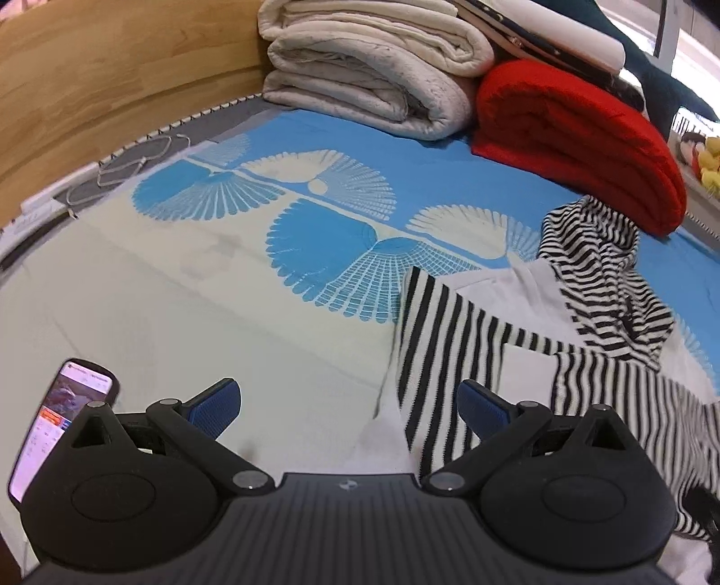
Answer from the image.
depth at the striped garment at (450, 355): 26.9cm
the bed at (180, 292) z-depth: 32.4cm
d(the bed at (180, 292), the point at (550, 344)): 38.6cm
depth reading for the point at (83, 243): 36.8cm
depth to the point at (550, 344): 29.3cm
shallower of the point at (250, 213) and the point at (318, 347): the point at (318, 347)
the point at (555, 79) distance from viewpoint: 48.7cm
